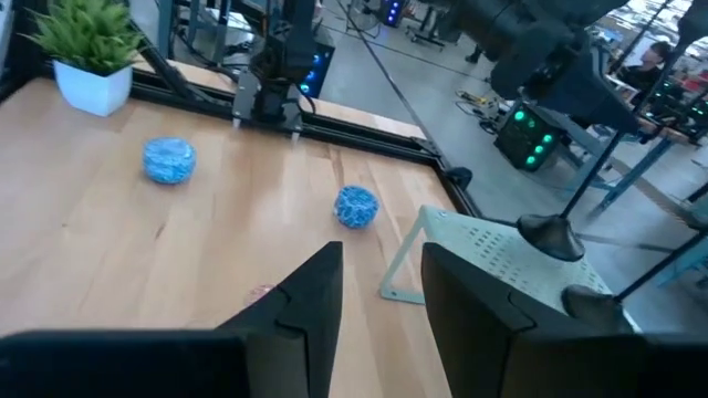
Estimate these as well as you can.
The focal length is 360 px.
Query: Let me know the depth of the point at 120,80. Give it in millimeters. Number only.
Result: 515
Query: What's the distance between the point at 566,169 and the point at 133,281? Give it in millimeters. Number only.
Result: 4245
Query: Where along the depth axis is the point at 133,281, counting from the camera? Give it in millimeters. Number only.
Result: 351
